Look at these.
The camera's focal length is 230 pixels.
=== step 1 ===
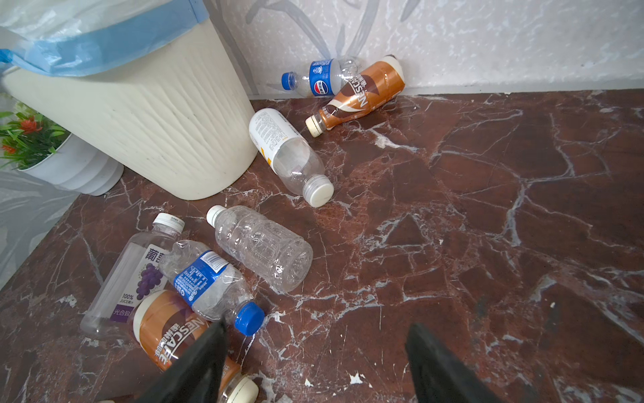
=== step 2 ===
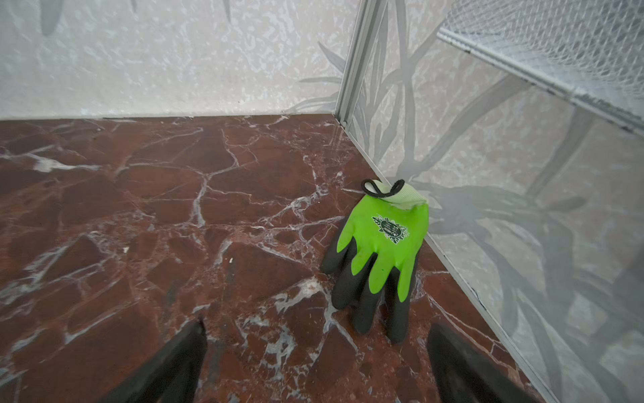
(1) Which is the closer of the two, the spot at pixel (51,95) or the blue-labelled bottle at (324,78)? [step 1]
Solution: the spot at pixel (51,95)
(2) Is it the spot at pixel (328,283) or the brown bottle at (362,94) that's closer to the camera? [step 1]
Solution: the spot at pixel (328,283)
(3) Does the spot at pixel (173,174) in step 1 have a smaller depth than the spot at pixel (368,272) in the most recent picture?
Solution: no
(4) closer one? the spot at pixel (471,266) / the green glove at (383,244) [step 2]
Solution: the green glove at (383,244)
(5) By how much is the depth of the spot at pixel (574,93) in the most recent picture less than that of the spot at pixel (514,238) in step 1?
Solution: 116 millimetres
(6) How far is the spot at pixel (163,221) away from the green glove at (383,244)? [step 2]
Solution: approx. 251 millimetres
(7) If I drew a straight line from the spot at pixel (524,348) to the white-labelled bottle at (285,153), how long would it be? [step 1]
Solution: approx. 318 millimetres
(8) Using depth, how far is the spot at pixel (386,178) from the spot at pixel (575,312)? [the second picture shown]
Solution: approx. 299 millimetres
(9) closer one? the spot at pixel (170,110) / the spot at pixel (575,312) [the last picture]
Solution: the spot at pixel (575,312)
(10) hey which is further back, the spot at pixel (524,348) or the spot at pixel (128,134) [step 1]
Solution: the spot at pixel (128,134)
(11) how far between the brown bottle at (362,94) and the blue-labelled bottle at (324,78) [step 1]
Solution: approx. 96 millimetres
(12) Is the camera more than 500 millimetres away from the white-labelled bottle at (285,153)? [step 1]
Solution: no
